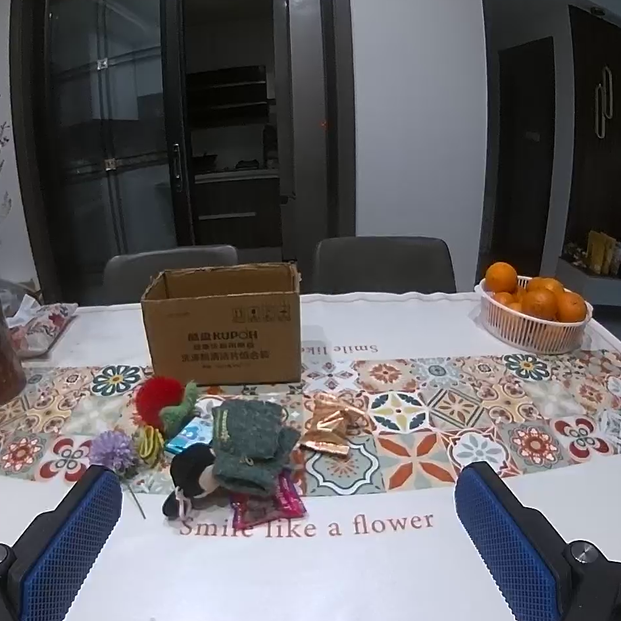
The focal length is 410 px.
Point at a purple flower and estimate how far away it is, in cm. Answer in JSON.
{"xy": [112, 448], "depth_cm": 43.5}
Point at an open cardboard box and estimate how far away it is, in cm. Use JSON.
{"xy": [225, 323], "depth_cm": 57.1}
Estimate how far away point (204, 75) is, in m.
3.004
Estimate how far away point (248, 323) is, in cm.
57.3
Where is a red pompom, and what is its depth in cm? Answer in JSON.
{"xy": [157, 397], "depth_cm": 50.8}
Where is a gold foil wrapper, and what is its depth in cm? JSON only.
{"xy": [329, 425], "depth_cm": 49.3}
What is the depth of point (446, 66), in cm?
127.9
